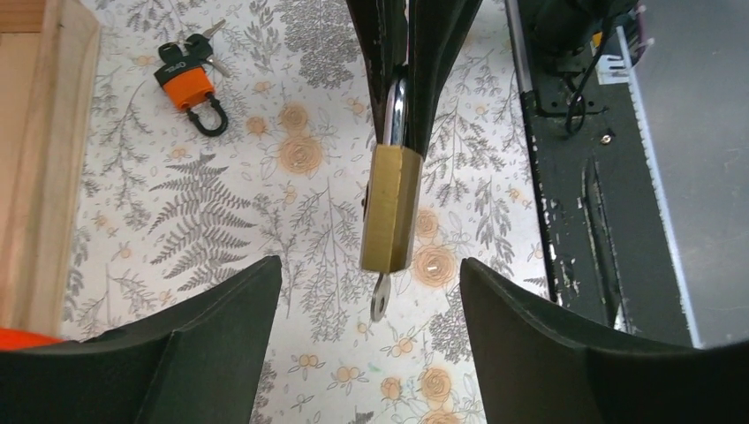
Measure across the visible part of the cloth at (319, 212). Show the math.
Actual size ≈ 44.4 cm
Opposite edges: (79, 212), (535, 212)
Size in pixels = 535 − 79 = 456 px
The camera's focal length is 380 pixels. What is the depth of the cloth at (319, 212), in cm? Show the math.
Depth = focal length × actual size / size in pixels = 380 × 44.4 / 456 = 37.0 cm
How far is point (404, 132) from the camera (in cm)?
12.6
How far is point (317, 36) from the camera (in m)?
0.417
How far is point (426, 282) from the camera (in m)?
0.357
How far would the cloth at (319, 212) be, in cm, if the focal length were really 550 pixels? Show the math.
Depth = focal length × actual size / size in pixels = 550 × 44.4 / 456 = 53.6 cm
